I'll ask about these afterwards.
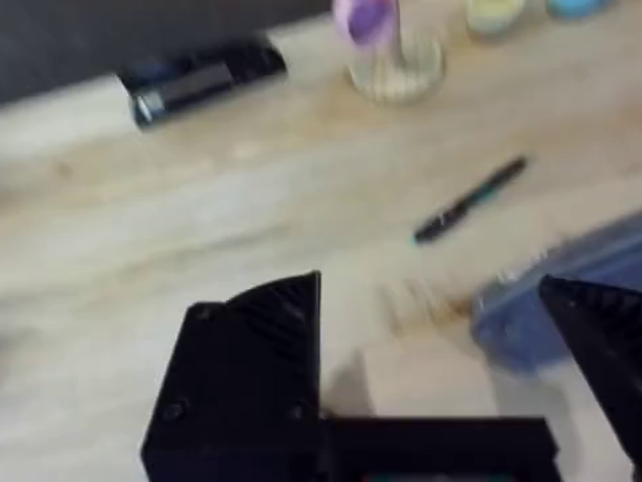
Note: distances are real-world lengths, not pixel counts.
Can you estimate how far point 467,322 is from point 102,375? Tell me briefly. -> My estimate is 0.324 m.
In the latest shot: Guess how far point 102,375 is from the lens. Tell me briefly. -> Estimated at 0.436 m.
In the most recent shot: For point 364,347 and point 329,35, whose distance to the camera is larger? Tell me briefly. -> That's point 329,35.
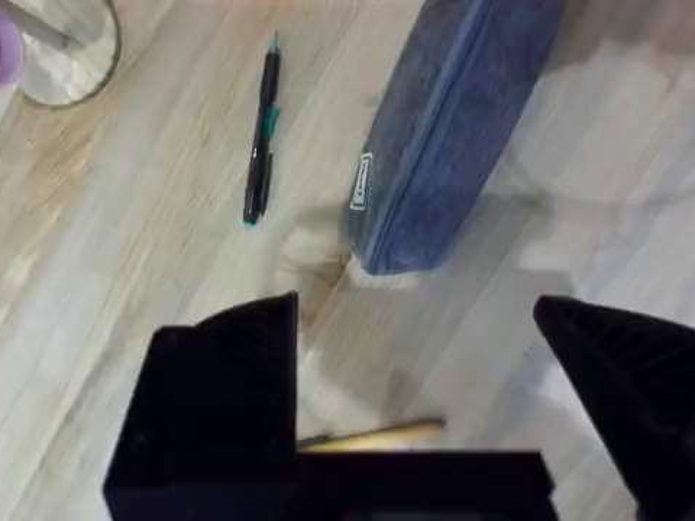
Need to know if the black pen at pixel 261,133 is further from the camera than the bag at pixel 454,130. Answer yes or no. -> yes
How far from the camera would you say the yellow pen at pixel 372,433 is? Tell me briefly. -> Roughly 0.390 m.
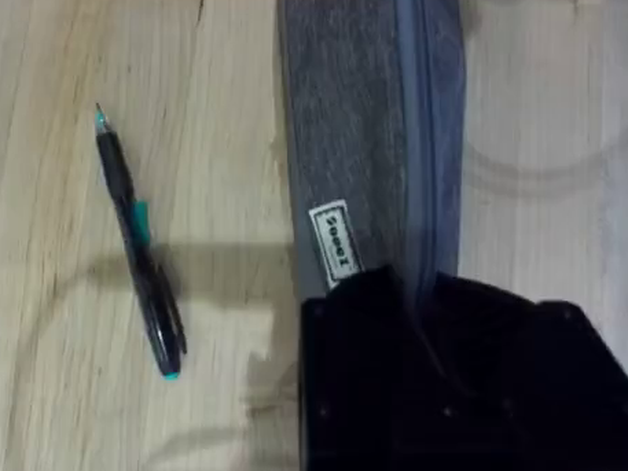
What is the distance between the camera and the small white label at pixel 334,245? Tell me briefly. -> I'd say 0.201 m.
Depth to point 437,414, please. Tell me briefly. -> 0.120 m, roughly.
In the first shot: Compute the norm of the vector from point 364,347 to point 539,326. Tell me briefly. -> It's about 0.140 m.
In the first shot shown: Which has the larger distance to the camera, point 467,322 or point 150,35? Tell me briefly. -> I think point 150,35.
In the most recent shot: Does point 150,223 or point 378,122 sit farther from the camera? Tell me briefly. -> point 150,223
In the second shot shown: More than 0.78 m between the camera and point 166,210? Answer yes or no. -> no
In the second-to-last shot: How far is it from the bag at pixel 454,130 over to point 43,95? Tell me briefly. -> My estimate is 0.336 m.
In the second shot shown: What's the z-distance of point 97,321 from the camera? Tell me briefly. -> Estimated at 0.418 m.
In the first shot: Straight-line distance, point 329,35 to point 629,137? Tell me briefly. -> 0.341 m or so.
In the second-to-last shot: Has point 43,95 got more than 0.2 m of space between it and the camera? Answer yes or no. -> yes
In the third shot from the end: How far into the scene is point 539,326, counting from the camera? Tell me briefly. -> Roughly 0.333 m from the viewpoint.
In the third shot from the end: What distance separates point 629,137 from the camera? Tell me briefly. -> I'd estimate 0.455 m.
